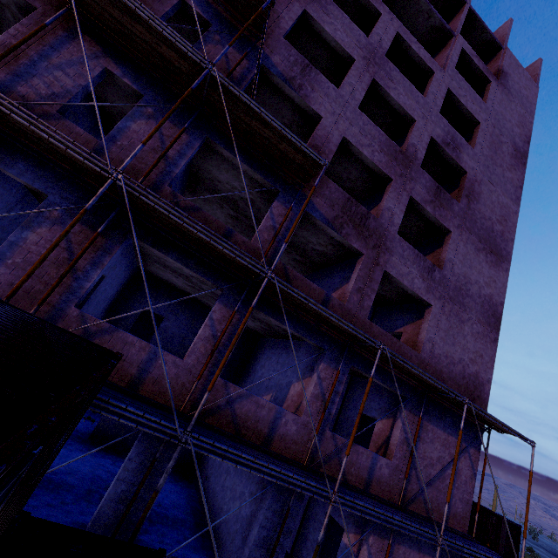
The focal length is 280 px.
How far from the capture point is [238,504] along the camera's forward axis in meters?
9.58

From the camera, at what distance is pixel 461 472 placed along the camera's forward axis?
10953mm

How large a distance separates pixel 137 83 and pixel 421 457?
15.6m

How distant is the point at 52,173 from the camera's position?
274 inches

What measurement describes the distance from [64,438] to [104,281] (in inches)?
275

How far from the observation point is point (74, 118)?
32.9 feet

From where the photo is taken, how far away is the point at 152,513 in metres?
9.70

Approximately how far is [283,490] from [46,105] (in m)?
12.2

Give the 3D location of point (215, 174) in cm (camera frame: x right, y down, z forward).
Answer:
(-256, -422, 1129)

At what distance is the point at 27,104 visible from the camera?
22.9ft

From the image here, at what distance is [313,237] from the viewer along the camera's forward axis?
12.2m

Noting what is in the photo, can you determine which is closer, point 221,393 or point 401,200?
point 221,393

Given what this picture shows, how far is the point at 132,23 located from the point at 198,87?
2.01 m

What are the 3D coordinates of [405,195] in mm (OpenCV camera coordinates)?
(5591, -3670, 12297)

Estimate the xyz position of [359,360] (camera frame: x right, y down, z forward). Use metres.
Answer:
(2.84, 2.87, 9.84)

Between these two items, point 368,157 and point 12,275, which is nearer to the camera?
point 12,275

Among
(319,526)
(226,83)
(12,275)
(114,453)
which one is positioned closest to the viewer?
(12,275)

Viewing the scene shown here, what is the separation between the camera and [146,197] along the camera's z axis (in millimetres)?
6395

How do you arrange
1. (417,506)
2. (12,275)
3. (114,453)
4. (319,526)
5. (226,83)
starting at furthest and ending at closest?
(114,453)
(319,526)
(417,506)
(226,83)
(12,275)

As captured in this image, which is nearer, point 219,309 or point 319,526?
point 219,309

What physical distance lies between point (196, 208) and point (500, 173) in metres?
17.4

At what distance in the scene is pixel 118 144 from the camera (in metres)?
7.70

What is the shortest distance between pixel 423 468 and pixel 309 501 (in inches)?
205
